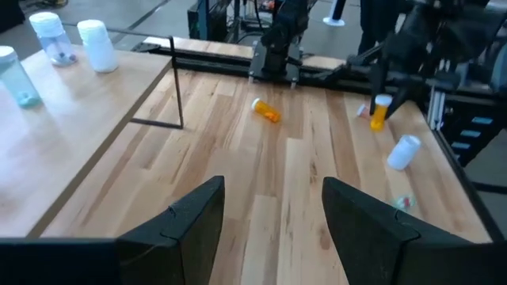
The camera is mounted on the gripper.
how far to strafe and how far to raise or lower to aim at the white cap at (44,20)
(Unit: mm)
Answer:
left 286, then up 95
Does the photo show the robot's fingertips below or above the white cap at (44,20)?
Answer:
Below.
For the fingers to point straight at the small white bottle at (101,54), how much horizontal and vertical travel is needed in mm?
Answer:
left 219, then up 53
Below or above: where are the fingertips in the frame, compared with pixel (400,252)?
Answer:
Above.
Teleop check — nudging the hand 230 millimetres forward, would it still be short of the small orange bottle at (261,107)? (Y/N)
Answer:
Y.
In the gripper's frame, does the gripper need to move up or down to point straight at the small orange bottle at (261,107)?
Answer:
down
